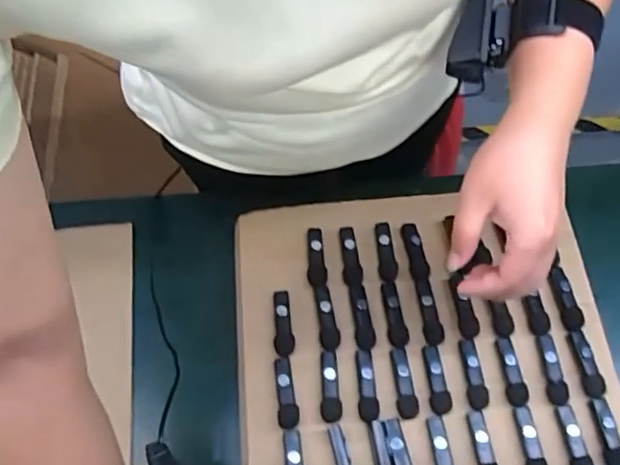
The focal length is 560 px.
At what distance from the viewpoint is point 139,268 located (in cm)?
63.2

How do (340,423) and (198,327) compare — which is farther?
(198,327)

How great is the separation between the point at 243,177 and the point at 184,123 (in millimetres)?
294

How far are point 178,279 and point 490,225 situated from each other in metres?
0.409

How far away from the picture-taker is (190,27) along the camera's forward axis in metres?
0.277

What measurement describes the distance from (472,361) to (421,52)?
11.02 inches

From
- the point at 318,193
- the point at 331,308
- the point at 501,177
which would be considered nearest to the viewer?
the point at 501,177

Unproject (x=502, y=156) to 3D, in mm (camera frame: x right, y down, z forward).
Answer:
(128, -50, 370)

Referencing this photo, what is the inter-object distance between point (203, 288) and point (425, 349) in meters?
0.302

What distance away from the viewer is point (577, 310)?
0.533m

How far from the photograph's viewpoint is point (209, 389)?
66.1cm

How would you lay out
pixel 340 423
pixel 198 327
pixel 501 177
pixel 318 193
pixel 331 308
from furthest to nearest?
pixel 318 193 > pixel 198 327 > pixel 331 308 > pixel 340 423 > pixel 501 177

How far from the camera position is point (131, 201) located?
26.21 inches

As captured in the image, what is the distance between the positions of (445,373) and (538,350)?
94 mm

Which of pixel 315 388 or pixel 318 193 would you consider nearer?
pixel 315 388

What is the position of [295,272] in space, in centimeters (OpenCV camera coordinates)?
(-1.4, 4.1, 57.1)

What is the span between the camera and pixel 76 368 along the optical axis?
1.186 ft

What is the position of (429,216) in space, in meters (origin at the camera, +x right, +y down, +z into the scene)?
(0.126, -0.017, 0.588)

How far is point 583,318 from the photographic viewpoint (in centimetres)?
53.1

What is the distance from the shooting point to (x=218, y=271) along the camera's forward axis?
73.2 centimetres

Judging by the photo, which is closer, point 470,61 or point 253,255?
point 470,61

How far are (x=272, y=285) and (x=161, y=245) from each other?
17.3 centimetres

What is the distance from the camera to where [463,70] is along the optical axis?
16.21 inches
